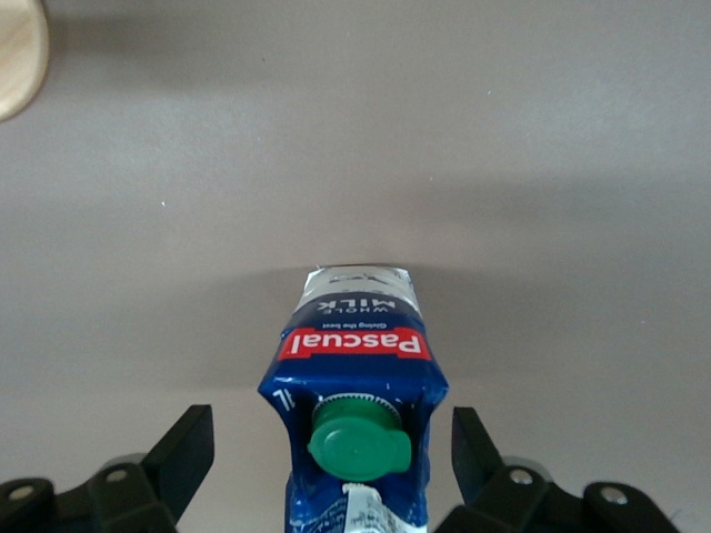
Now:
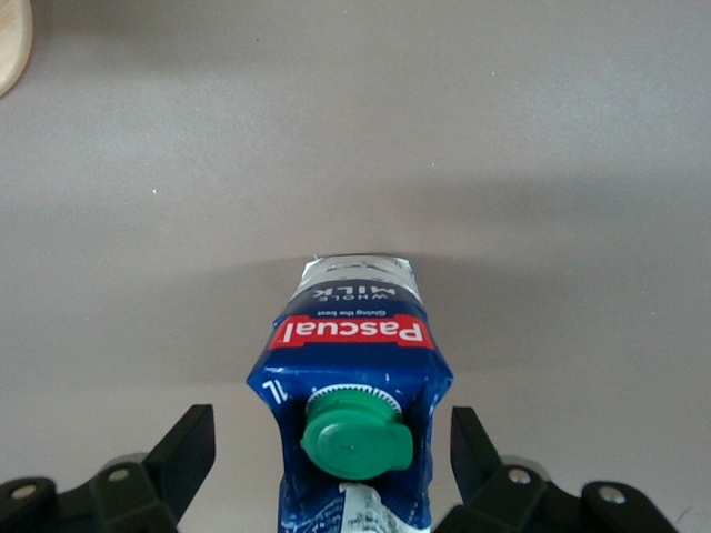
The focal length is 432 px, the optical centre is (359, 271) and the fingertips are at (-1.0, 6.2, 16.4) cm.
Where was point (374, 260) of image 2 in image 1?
[375, 271]
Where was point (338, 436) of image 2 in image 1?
[342, 440]
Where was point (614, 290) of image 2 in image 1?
[607, 298]
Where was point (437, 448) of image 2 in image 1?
[435, 451]
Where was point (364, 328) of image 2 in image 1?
[366, 340]
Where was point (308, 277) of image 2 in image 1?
[311, 287]
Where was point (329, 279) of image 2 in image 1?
[332, 291]
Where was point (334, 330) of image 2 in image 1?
[339, 342]
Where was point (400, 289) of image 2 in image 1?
[399, 301]
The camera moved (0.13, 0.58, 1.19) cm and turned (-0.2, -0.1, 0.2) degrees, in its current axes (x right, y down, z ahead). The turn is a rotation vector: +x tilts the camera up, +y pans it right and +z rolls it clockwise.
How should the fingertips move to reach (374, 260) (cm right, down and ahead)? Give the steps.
Match in image 1: (375, 271)
Lens distortion: small
Without the rotation = (375, 271) rotated by (0.2, 0.1, -0.2) degrees = (376, 269)
Disparity in y = 269 - 260 = 9 px, too small to triangulate
Depth by eye: about 28.4 cm
Right of the camera = (x - centre x) * depth / focal length = (374 - 359) * 28.4 / 432 = 1.0 cm
Down from the camera = (y - centre y) * depth / focal length = (260 - 271) * 28.4 / 432 = -0.7 cm
From the fingertips = (right, down, depth) - fingertips = (1.0, -0.7, 28.4) - (-1.0, 6.2, 16.4) = (2.0, -6.9, 12.0) cm
Would the fingertips close on that exact spot? no
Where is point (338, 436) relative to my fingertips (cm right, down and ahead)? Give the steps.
Match in image 1: (342, 440)
Lens distortion: small
Without the rotation = (342, 440) rotated by (0.2, 0.1, -0.2) degrees = (343, 438)
Disparity in x = 343 - 338 = 5 px, too small to triangulate
Depth by eye: about 12.8 cm
Right of the camera = (x - centre x) * depth / focal length = (338 - 359) * 12.8 / 432 = -0.6 cm
Down from the camera = (y - centre y) * depth / focal length = (436 - 271) * 12.8 / 432 = 4.9 cm
From the fingertips = (right, down, depth) - fingertips = (-0.6, 4.9, 12.8) - (-1.0, 6.2, 16.4) = (0.4, -1.3, -3.6) cm
Would the fingertips close on that exact spot? maybe
